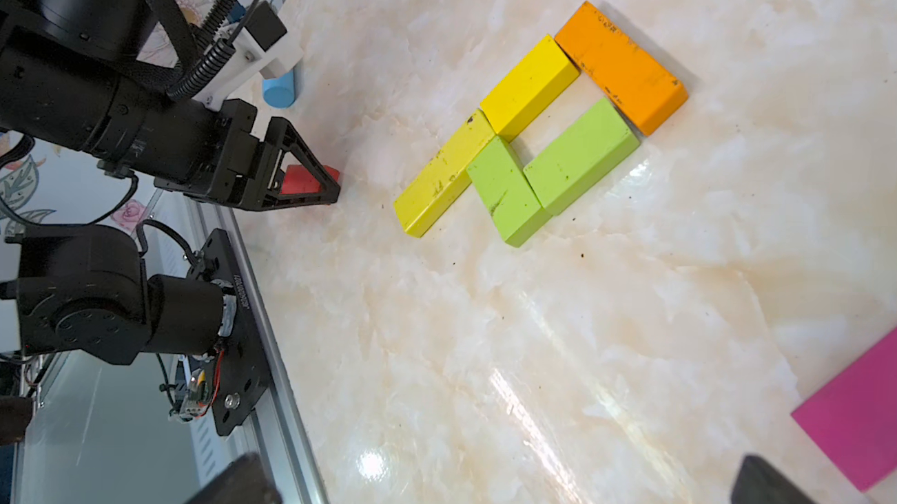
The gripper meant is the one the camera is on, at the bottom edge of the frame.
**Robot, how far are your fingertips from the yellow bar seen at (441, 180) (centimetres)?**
23.1 centimetres.

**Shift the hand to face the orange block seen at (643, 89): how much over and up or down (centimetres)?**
Right: 6.9 centimetres, up: 4.1 centimetres.

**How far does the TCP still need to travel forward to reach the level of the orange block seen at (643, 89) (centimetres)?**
18.5 centimetres.

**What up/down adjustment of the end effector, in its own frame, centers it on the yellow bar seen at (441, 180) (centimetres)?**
Down: 2.3 centimetres.

